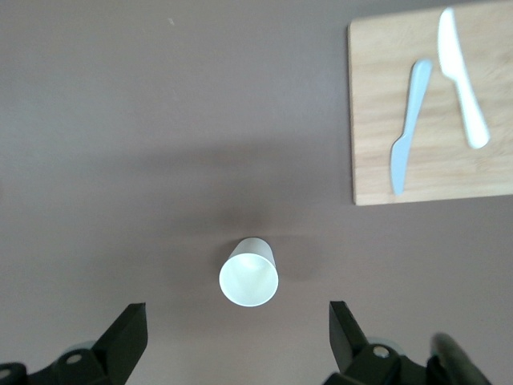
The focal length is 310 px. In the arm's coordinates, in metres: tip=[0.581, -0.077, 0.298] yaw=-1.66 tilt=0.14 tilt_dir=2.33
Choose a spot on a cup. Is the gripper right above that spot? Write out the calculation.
Cup: at (248, 276)
Where the gripper would land: (267, 190)
Gap right in the image ≈ -0.026 m
Gap up in the image ≈ -0.120 m
Image right, in the arm's axes = (cos(yaw), sin(yaw)) = (cos(-1.66), sin(-1.66)) = (-0.089, -0.996)
Image up, in the arm's axes = (-sin(yaw), cos(yaw)) = (0.996, -0.089)
Move = gap right × image right + gap up × image up = -0.026 × (-0.089, -0.996) + (-0.120) × (0.996, -0.089) = (-0.117, 0.037) m
New position = tip + move = (0.581, -0.077) + (-0.117, 0.037) = (0.464, -0.040) m
Distance to move = √((-0.117)² + 0.037²) = 0.123 m
Lined up (within 0.02 m)? 0.123 ≥ 0.02, so no
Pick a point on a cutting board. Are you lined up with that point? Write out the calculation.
Cutting board: at (446, 168)
Where the gripper would land: (267, 190)
Gap right in the image ≈ 0.240 m
Gap up in the image ≈ 0.034 m
Image right, in the arm's axes = (cos(yaw), sin(yaw)) = (cos(-1.66), sin(-1.66)) = (-0.089, -0.996)
Image up, in the arm's axes = (-sin(yaw), cos(yaw)) = (0.996, -0.089)
Move = gap right × image right + gap up × image up = 0.240 × (-0.089, -0.996) + 0.034 × (0.996, -0.089) = (0.013, -0.242) m
New position = tip + move = (0.581, -0.077) + (0.013, -0.242) = (0.594, -0.319) m
Distance to move = √(0.013² + (-0.242)²) = 0.242 m
Lined up (within 0.02 m)? 0.242 ≥ 0.02, so no
